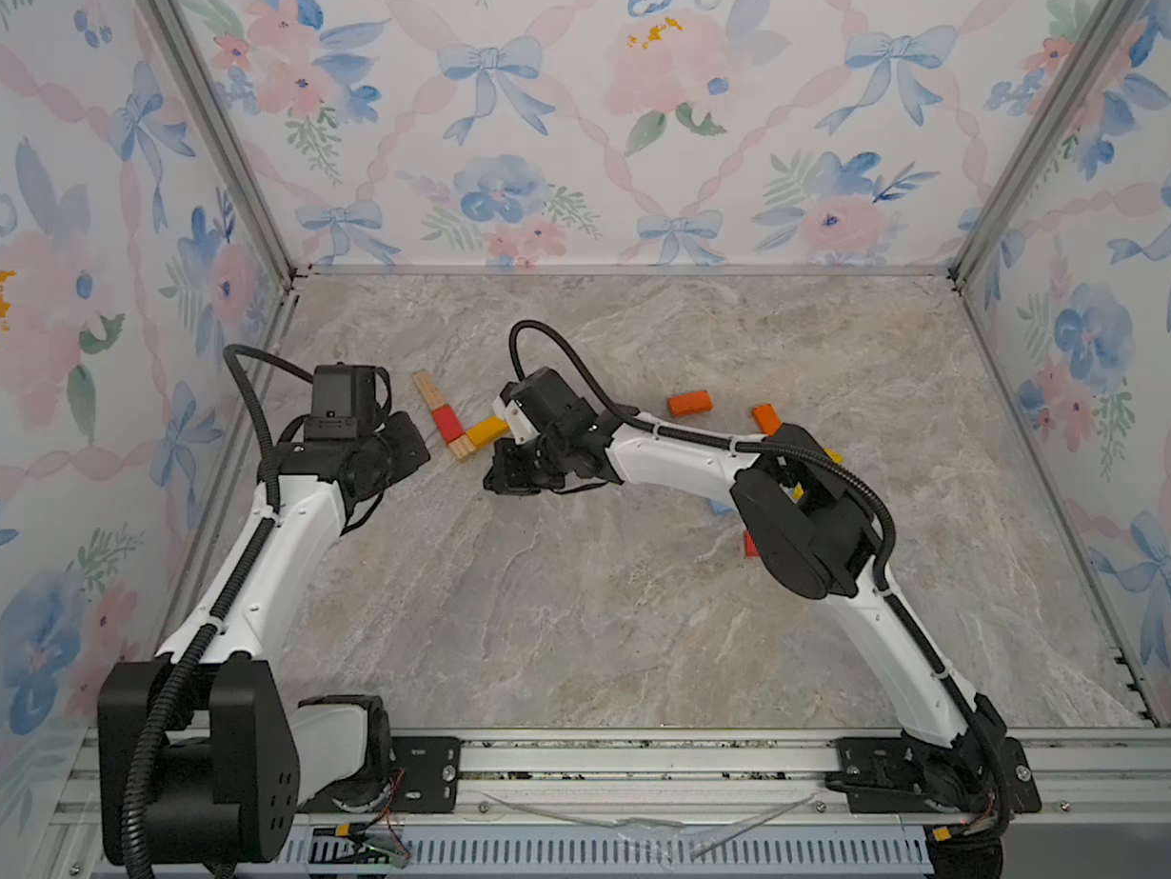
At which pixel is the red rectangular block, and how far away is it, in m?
(447, 424), 1.035 m
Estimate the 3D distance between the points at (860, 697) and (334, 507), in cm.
63.1
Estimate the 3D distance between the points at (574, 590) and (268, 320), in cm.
72.3
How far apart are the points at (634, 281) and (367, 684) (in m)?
0.731
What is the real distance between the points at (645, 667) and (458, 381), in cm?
49.1
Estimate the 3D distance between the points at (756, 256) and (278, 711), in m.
1.033
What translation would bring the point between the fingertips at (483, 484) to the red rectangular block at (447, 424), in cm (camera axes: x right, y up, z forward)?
-6.1, 7.4, 6.8
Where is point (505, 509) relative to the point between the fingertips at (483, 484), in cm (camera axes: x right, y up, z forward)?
3.1, -3.1, -1.1
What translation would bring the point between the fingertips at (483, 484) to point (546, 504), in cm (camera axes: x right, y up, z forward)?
8.7, -2.6, -0.6
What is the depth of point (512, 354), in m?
0.908
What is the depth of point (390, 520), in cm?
94.8
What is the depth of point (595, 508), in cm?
95.8
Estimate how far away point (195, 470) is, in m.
1.008
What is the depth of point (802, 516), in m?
0.596
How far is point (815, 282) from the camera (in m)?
1.228
